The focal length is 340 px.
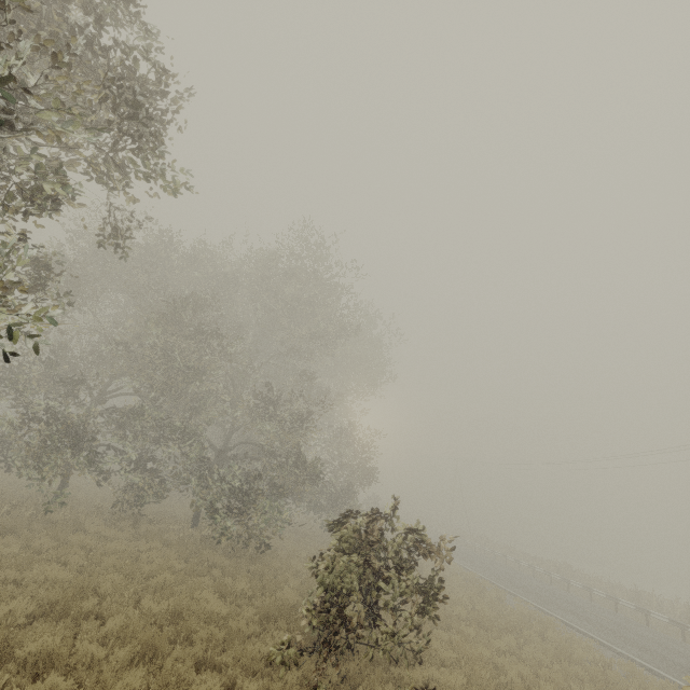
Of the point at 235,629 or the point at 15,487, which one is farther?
the point at 15,487

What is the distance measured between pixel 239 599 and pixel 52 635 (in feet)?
17.0

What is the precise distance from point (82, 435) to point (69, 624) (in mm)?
7939

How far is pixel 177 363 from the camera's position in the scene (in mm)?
14531

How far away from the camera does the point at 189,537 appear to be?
16.3 metres

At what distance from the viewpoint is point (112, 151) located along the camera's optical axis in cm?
468

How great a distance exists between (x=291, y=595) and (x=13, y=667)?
6734mm

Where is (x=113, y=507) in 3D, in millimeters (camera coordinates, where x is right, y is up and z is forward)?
(-10437, -7323, 15570)

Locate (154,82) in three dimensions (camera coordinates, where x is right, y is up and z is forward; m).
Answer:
(-2.92, 4.03, 5.29)

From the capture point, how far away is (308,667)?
6.86m

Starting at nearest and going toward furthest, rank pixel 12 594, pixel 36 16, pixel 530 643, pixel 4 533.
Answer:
1. pixel 36 16
2. pixel 12 594
3. pixel 4 533
4. pixel 530 643

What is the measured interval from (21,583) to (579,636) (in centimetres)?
2004

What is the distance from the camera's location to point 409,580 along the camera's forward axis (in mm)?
7465

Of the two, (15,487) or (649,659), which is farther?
(15,487)

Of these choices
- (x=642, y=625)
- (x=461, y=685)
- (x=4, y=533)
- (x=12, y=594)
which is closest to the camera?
(x=12, y=594)

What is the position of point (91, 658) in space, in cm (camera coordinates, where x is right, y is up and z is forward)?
(-444, -548, 604)

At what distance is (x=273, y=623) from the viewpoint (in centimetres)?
898

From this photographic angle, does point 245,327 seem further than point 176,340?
Yes

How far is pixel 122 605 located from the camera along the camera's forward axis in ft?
26.0

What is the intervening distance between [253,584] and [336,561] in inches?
210

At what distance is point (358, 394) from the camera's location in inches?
1144

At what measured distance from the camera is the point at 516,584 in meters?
22.8

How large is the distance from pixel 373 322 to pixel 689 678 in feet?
82.8
